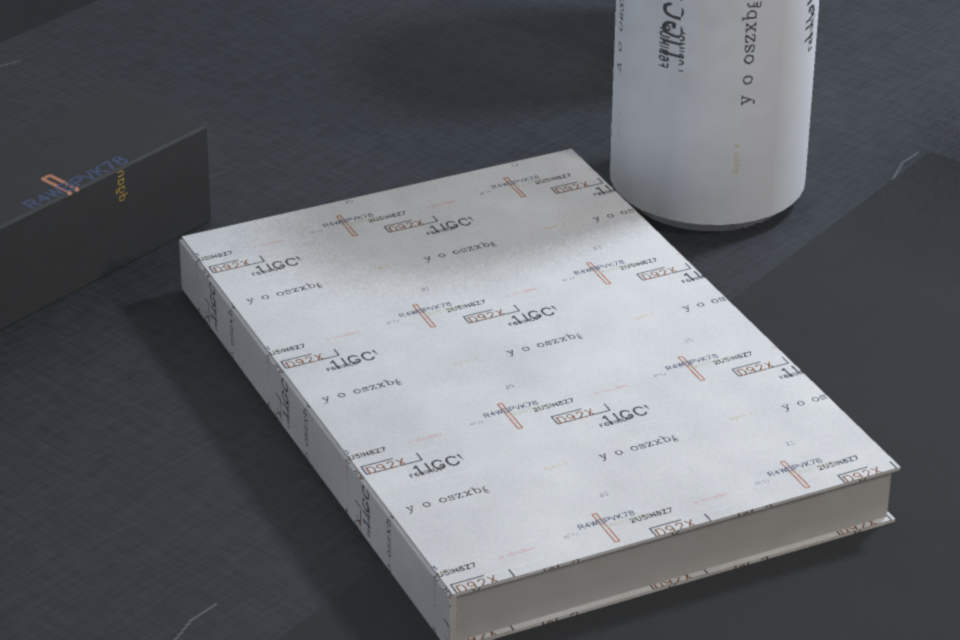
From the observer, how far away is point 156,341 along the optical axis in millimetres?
906

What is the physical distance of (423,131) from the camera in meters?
1.02

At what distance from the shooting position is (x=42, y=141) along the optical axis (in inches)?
37.02

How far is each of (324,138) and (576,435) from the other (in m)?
0.23

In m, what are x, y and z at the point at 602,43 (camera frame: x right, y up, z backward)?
(0.046, 0.104, -1.085)

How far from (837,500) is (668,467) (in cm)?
4.9

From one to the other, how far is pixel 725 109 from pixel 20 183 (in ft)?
0.75

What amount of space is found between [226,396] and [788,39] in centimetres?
21.7

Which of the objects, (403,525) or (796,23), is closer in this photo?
(403,525)

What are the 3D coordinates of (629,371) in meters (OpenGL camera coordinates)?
(0.045, -0.015, -0.857)

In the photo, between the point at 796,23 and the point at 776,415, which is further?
the point at 796,23

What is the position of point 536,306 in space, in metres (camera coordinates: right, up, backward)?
(0.017, 0.004, -0.888)

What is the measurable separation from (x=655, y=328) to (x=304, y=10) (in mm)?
287

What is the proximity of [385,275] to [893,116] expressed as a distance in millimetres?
232

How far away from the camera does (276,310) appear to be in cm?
88.5

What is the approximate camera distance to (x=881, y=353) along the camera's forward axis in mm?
902

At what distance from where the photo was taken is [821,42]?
1.09 m

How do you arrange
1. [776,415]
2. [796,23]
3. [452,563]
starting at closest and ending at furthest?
[452,563] < [776,415] < [796,23]

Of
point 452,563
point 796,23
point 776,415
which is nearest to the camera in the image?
point 452,563

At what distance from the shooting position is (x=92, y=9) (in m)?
1.11

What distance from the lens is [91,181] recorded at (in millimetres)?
919

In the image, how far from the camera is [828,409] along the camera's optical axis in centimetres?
84.1
